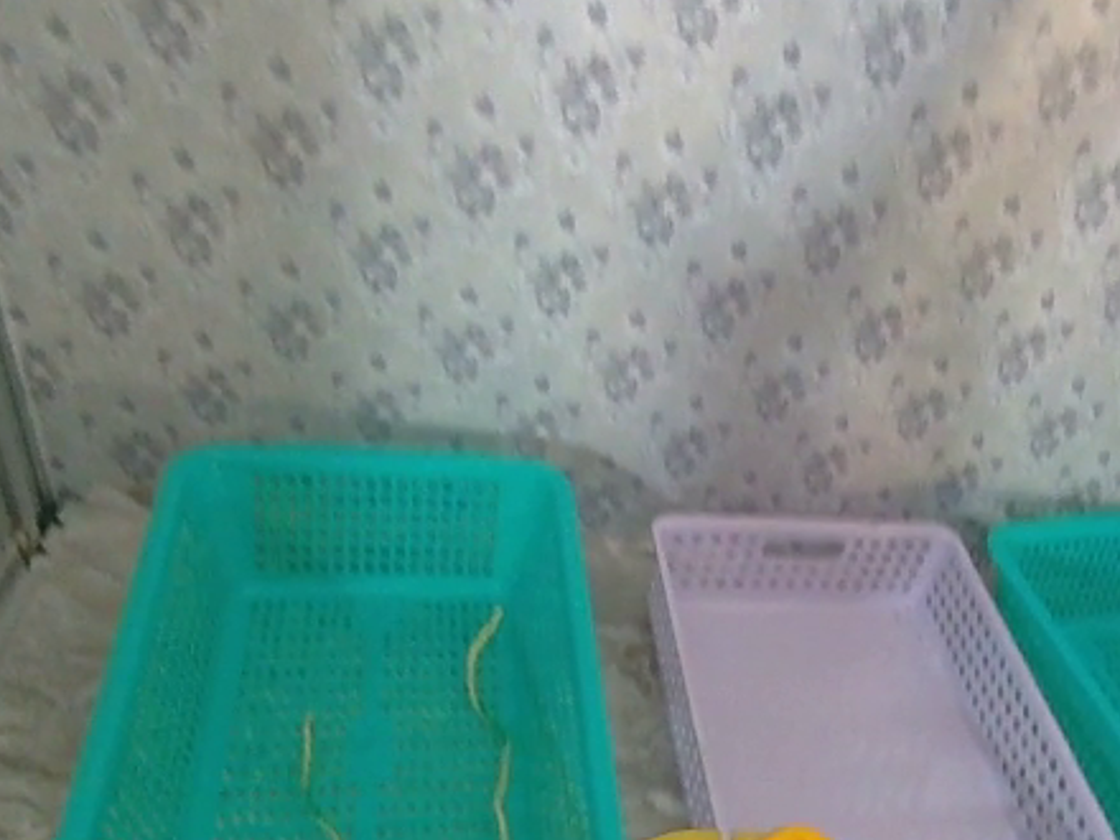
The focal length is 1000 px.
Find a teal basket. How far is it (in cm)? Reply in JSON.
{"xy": [316, 581], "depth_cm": 72.0}
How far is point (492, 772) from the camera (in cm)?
64.3
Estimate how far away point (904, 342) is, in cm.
73.6
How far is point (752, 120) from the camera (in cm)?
61.8
